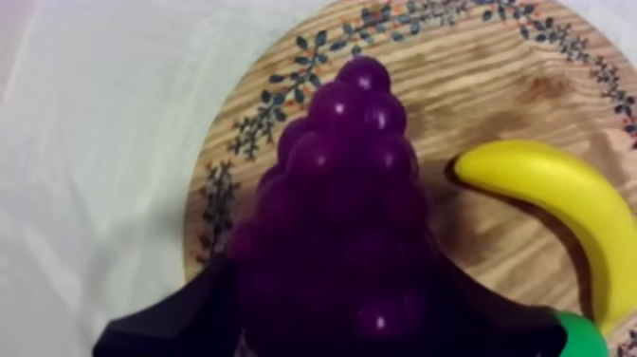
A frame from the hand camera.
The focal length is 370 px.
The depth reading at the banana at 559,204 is 148mm.
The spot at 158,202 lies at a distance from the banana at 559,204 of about 227mm.
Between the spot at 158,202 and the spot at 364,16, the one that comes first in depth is the spot at 364,16.
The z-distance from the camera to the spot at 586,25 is 163mm.
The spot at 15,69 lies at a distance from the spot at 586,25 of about 444mm.
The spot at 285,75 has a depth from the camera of 191mm.
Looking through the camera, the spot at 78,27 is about 226mm away.
